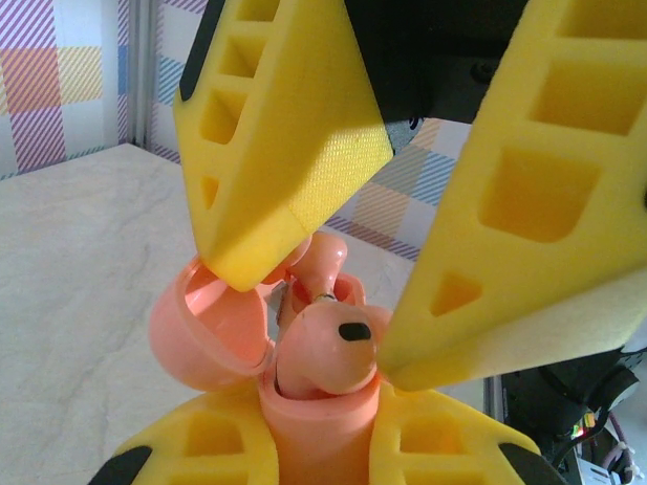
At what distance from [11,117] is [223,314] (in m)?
0.69

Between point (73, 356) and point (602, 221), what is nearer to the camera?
point (602, 221)

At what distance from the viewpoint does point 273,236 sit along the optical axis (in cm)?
8.1

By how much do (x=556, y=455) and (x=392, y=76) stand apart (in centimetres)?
45.9

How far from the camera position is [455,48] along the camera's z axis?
0.10m

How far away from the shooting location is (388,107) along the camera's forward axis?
0.10 metres

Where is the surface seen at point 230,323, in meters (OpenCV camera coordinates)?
(-0.018, 0.016, 0.079)

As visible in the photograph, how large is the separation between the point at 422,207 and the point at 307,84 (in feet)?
2.23

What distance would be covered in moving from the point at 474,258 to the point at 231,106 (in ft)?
0.18

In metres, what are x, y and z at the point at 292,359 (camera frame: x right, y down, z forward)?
(-0.005, 0.019, 0.067)

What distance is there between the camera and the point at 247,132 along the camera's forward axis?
0.230 feet

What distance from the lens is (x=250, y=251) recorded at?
77 millimetres

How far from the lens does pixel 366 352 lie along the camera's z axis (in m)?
0.06

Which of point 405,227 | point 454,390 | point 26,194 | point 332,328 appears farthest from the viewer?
point 405,227

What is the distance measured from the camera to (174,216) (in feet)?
2.02

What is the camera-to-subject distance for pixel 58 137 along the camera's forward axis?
0.67 metres

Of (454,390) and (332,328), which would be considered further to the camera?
(454,390)
